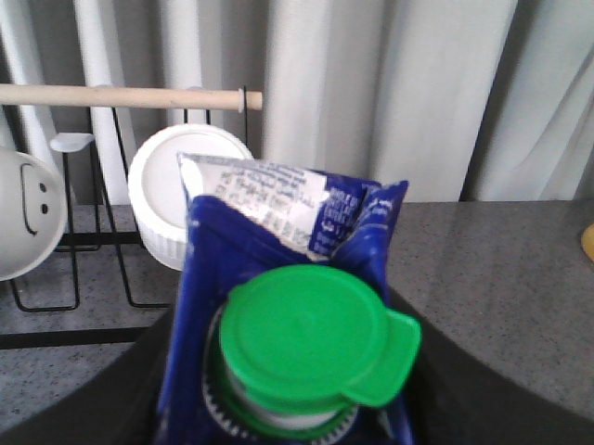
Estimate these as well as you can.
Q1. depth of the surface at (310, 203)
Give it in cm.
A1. 9.6 cm

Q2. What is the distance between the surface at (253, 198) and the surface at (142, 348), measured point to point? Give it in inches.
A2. 1.4 in

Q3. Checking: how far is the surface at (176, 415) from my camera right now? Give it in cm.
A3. 7.5 cm

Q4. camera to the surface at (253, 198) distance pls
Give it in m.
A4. 0.094 m

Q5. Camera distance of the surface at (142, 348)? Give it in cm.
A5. 8.3 cm

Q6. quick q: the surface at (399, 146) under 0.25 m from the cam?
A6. No

